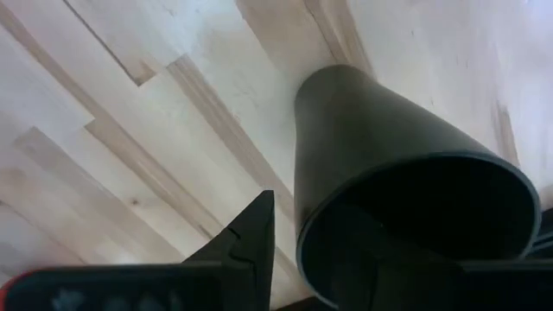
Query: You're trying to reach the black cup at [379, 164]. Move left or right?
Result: Right
